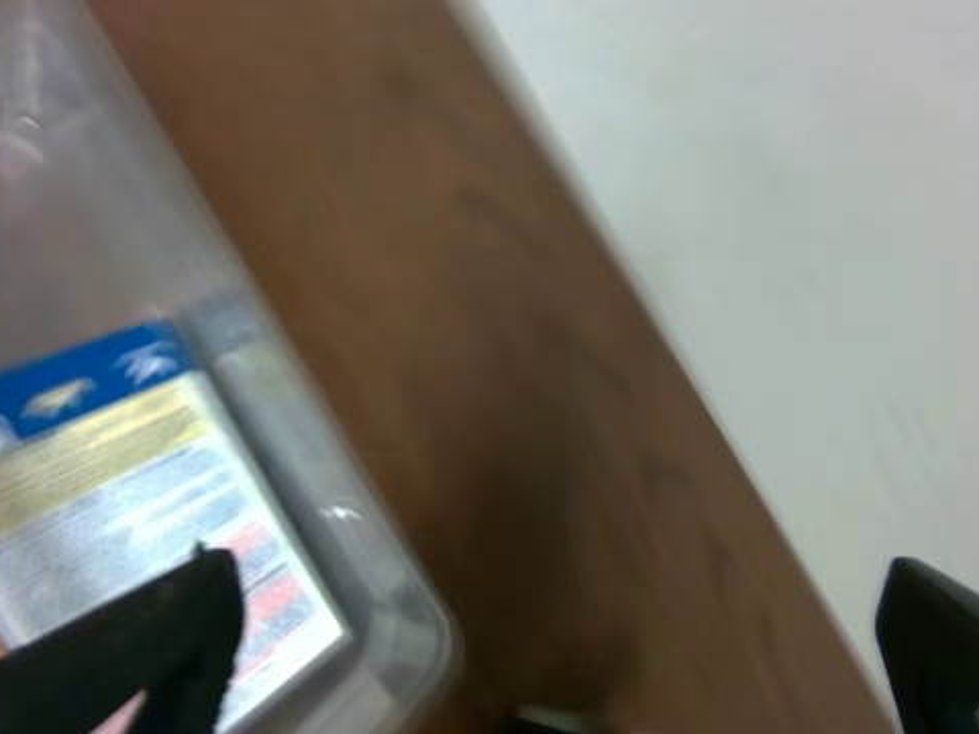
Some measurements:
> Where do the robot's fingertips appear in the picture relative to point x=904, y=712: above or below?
above
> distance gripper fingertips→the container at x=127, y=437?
249mm
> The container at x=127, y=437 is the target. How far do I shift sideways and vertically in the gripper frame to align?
179mm to the left, then 68mm down
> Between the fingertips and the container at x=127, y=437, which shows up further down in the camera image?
the fingertips
